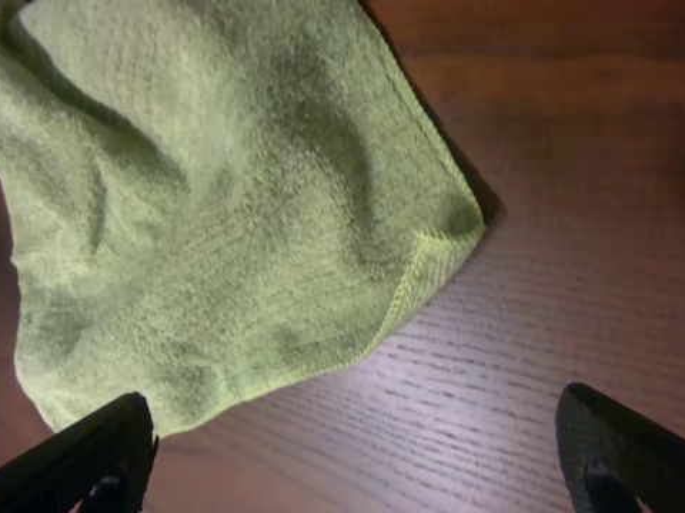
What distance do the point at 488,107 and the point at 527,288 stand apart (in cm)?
6.1

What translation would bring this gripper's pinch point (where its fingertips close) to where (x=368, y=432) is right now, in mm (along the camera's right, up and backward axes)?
(11, -41, -102)

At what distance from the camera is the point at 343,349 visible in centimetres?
18.2

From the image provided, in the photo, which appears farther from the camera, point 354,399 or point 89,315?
point 89,315

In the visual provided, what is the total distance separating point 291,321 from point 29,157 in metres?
0.16

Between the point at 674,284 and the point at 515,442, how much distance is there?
0.07 m

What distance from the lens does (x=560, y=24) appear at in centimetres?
13.4

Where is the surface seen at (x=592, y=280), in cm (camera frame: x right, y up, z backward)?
(7.8, -0.7, -14.3)

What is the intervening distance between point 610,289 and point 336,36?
12.5cm

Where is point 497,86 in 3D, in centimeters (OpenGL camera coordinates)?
(4.9, 5.4, -14.6)

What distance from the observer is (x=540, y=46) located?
137 millimetres

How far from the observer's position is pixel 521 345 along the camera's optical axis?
0.517ft

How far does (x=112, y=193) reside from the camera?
9.13 inches

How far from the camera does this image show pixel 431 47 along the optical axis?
153mm

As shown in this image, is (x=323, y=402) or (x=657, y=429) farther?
(x=323, y=402)

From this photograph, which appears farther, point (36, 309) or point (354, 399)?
point (36, 309)

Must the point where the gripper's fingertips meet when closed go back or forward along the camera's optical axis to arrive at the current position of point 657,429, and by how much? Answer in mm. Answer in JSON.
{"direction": "back", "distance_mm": 27}

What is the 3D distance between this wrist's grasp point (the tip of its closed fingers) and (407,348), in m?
0.09

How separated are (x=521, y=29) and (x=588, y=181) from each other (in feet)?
0.17

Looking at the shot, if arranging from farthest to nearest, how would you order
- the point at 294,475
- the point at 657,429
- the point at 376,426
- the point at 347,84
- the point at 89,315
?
the point at 89,315, the point at 294,475, the point at 376,426, the point at 347,84, the point at 657,429

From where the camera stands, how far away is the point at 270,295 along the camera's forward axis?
19.9 cm

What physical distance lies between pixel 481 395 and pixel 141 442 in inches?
4.68

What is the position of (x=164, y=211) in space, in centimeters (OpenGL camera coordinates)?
(-8.7, 2.2, -22.8)

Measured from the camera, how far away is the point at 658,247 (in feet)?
0.43

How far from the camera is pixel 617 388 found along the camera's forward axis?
14.5 centimetres

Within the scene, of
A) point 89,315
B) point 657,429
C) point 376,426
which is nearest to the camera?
point 657,429

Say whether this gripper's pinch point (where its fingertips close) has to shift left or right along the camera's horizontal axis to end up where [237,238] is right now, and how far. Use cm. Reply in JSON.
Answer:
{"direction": "left", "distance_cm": 4.0}
